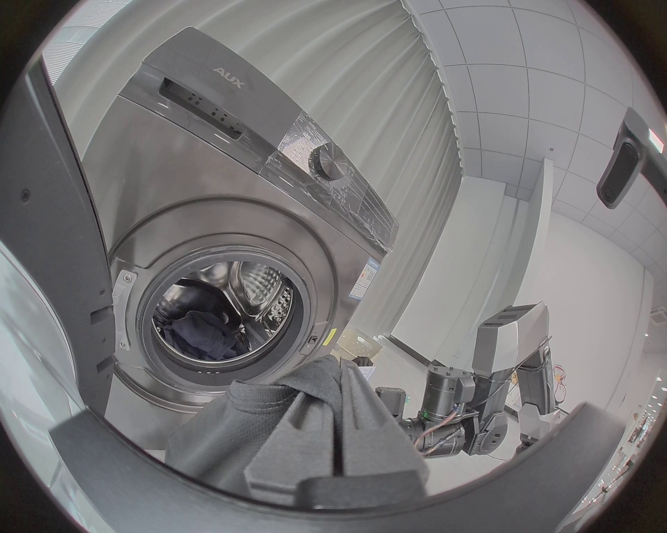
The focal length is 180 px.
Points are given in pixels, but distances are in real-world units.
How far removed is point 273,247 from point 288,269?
0.046 m

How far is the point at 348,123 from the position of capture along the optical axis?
820 millimetres

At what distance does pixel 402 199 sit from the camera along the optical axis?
144.5 centimetres

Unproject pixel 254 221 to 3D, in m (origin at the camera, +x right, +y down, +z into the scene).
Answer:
(-0.112, -0.064, 0.240)

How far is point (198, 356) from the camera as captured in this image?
366 mm

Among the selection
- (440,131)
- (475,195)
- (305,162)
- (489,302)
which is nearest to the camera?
(305,162)

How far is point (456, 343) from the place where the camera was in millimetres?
2026

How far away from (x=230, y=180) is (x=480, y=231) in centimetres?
305.4

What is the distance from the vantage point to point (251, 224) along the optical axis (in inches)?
9.42

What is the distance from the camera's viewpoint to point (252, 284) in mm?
584

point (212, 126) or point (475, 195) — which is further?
point (475, 195)

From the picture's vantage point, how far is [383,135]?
3.330ft

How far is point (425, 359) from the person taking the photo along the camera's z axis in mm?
2103

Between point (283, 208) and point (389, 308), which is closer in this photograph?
point (283, 208)

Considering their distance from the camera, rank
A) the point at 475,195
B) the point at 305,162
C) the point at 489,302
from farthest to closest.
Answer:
the point at 475,195, the point at 489,302, the point at 305,162

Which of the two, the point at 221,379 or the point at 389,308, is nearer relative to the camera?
the point at 221,379

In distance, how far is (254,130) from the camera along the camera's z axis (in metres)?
0.174

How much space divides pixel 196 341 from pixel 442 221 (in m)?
2.941

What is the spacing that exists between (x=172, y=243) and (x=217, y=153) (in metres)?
0.124

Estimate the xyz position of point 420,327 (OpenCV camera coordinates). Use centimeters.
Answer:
(122.4, 85.4, 230.7)

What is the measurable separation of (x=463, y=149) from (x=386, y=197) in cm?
207.1

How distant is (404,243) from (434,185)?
0.828m

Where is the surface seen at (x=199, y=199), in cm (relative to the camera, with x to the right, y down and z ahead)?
(-16.1, -8.2, 17.9)
